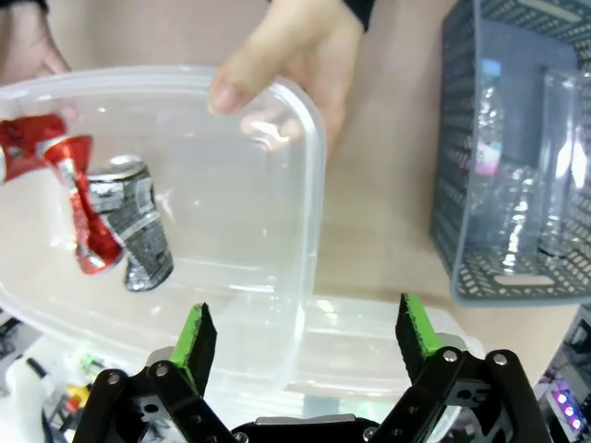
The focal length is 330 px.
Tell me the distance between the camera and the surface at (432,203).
It's about 37.1 cm away.
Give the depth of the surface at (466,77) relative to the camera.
23.7 cm, roughly.
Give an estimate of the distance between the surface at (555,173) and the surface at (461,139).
The distance is about 19.2 cm.
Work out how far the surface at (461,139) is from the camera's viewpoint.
The camera is 26.5 cm from the surface at (461,139).
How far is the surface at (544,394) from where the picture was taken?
About 147.5 cm.
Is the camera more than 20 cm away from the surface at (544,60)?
Yes
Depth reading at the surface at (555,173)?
Depth: 32.9 cm.
